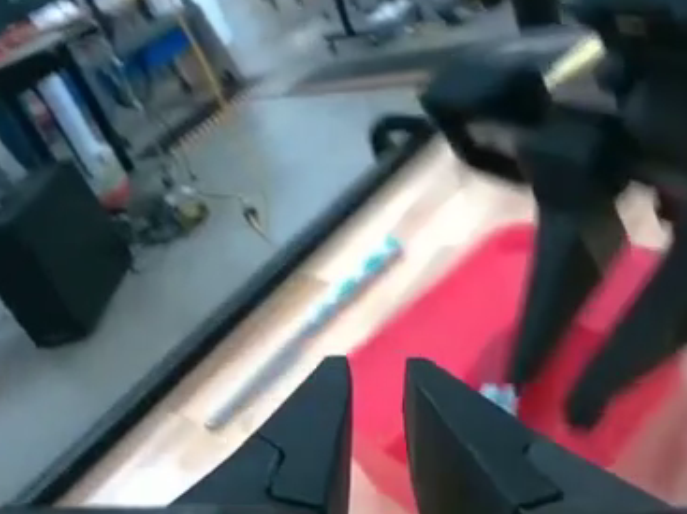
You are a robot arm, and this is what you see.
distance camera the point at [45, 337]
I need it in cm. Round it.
247

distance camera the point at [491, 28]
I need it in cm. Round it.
400

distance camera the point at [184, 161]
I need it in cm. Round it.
390

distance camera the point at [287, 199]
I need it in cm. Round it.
295

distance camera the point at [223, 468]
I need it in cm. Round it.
6

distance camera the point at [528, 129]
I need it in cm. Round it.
21

